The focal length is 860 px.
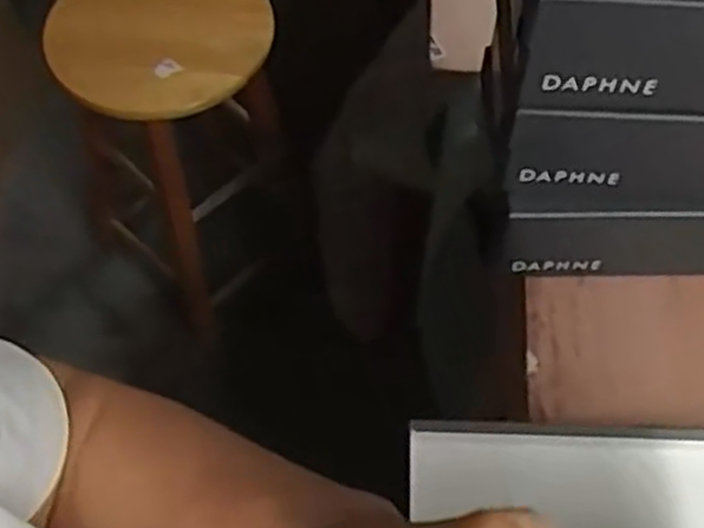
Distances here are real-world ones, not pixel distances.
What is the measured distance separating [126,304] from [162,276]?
0.078 metres

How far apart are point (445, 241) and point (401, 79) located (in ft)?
1.358

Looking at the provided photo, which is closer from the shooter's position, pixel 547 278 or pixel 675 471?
pixel 675 471

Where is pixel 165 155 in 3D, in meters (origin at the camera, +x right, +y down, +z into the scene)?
(-0.266, -0.156, 1.241)

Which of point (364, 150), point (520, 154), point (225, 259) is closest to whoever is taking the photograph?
point (520, 154)

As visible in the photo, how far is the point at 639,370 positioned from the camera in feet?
2.316

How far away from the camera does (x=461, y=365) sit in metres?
0.951

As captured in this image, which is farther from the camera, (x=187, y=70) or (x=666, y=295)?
(x=187, y=70)

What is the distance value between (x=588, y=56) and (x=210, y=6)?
0.671 meters

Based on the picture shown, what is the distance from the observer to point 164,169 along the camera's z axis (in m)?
1.254

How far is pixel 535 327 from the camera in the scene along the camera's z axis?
0.710m

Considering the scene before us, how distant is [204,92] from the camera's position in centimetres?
103.0

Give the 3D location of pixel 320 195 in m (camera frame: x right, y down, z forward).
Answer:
(-0.048, -0.105, 1.319)

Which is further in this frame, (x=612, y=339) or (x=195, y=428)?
(x=612, y=339)

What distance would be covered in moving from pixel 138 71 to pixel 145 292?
45.0 cm

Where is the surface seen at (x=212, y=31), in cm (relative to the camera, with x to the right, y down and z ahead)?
(-17.2, -28.7, 106.5)

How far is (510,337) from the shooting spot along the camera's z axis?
0.916 metres

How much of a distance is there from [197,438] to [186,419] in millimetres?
15

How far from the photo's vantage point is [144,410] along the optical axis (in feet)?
1.402

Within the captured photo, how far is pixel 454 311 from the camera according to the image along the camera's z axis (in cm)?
94.8

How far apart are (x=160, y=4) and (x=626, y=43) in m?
0.725

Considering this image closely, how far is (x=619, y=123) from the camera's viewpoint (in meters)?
0.590

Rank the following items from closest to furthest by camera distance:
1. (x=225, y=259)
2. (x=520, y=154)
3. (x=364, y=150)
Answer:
(x=520, y=154) → (x=364, y=150) → (x=225, y=259)
